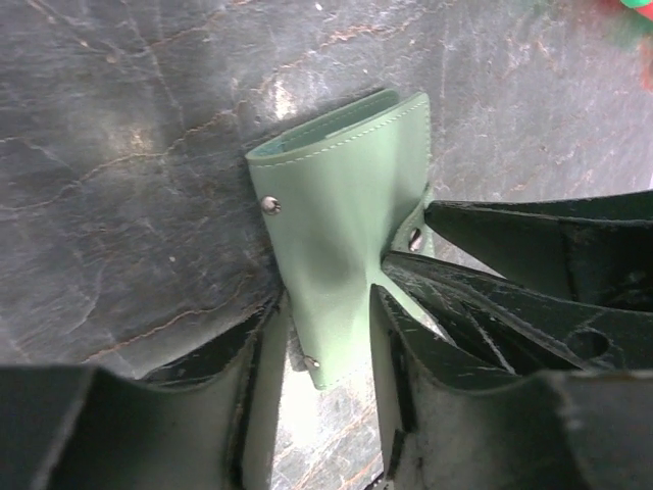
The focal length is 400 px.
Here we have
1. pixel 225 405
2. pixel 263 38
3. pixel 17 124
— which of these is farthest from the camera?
pixel 263 38

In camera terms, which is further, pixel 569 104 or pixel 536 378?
pixel 569 104

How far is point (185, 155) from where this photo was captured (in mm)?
113

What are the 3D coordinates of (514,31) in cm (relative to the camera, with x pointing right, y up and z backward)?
(9.8, 11.5, -21.2)

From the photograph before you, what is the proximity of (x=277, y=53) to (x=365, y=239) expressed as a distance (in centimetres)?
7.0

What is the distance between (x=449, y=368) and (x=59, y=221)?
3.77 inches

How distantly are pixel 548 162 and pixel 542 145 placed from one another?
0.023 meters

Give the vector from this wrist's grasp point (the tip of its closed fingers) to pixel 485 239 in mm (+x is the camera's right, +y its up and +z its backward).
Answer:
(62, 22, -8)

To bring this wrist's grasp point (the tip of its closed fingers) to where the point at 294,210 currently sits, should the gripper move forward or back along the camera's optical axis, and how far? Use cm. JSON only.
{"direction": "back", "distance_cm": 2.0}

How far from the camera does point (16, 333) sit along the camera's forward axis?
0.097 meters

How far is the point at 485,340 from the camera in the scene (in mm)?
131

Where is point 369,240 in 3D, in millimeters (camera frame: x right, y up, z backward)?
(14, 2, -152)

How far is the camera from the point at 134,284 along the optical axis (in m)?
0.113

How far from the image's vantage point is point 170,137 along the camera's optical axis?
10.8cm

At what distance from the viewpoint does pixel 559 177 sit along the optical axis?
31.9cm

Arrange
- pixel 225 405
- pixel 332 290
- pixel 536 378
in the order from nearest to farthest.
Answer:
1. pixel 536 378
2. pixel 225 405
3. pixel 332 290

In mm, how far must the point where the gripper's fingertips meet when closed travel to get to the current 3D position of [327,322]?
12

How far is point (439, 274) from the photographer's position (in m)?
0.136

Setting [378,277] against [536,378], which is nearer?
[536,378]

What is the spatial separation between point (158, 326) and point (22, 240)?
4.4 centimetres

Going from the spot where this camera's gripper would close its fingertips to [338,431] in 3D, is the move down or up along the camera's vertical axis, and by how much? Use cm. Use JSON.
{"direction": "down", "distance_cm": 7.6}

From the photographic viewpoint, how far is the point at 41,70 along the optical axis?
0.086 metres

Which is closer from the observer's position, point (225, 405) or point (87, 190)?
point (225, 405)

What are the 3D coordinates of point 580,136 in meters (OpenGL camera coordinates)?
(0.204, 0.090, -0.326)

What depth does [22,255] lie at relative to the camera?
9.3 cm

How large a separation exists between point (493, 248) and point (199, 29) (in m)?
0.126

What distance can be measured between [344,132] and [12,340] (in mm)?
106
